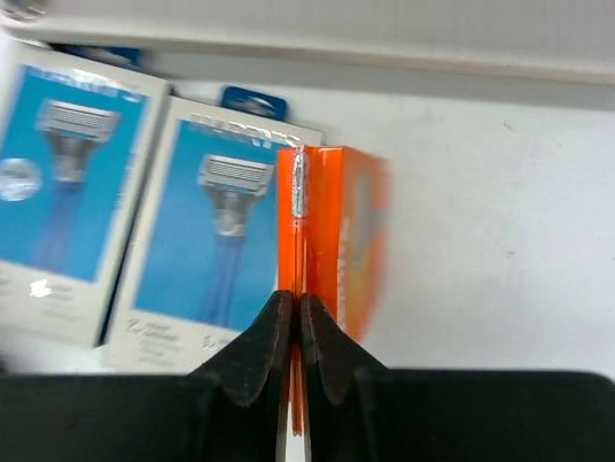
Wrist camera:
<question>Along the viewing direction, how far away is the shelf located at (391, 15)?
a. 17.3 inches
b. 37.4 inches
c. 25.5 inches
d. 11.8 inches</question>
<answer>d</answer>
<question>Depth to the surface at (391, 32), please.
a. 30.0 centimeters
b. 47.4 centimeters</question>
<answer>a</answer>
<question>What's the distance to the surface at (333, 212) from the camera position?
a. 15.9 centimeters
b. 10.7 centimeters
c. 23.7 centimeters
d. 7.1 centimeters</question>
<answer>a</answer>
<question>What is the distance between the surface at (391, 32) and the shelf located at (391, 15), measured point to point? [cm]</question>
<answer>1.2 centimeters</answer>
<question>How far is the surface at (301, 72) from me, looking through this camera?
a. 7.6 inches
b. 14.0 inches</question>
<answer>b</answer>
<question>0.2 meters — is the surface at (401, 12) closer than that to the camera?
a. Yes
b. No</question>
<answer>b</answer>
